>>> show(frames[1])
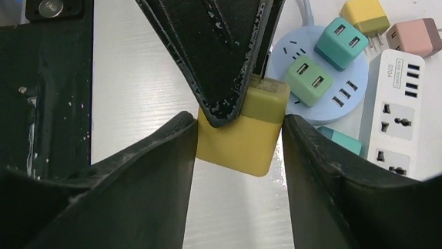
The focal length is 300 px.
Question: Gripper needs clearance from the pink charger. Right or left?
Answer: left

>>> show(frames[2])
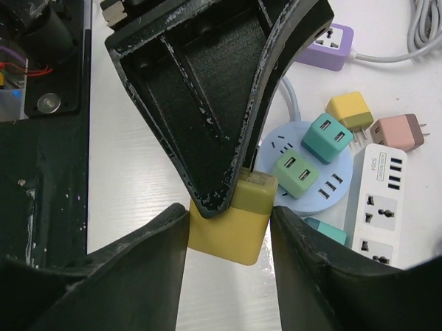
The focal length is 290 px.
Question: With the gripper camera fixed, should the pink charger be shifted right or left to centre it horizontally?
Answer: left

